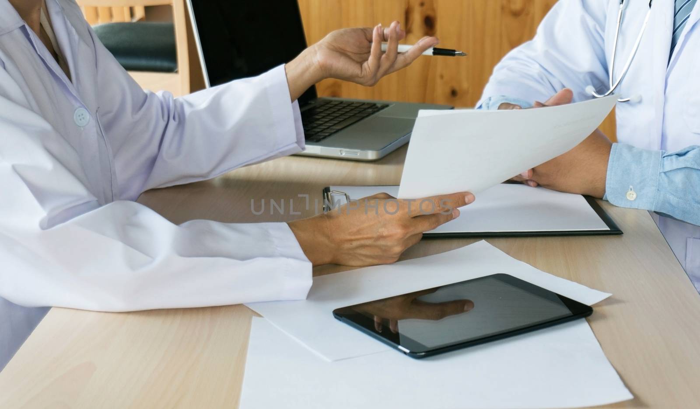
farther object (the laptop keyboard | the tablet computer): laptop keyboard
depth of the white document on desk near [397, 283] (millimetres): 915
pixel [317, 347] or the clipboard in front: pixel [317, 347]
pixel [32, 215] z distance from camera (millimetres): 856
depth to pixel [668, 322] (millimetres): 846
pixel [98, 269] z distance from camera (millimetres): 858
